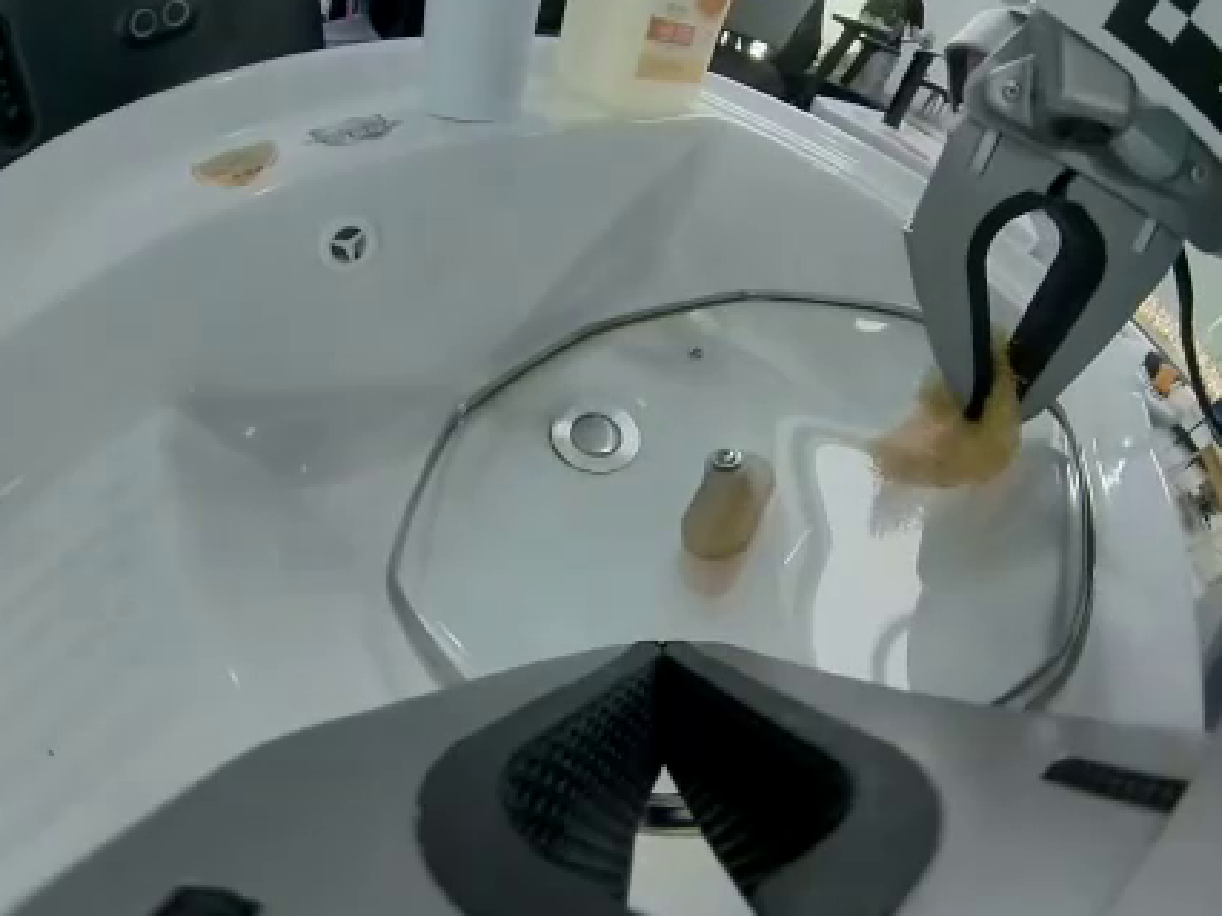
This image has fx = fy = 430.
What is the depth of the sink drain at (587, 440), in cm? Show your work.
Real size: about 5.9 cm
Edge pixels: (550, 440), (639, 440)
Apparent size = 639 - 550 = 89 px
Distance from the camera = focal length * real size / apparent size = 430 * 5.9 / 89 = 28.5 cm
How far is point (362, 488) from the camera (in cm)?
19.7
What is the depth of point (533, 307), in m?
0.267
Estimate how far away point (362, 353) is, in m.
0.188
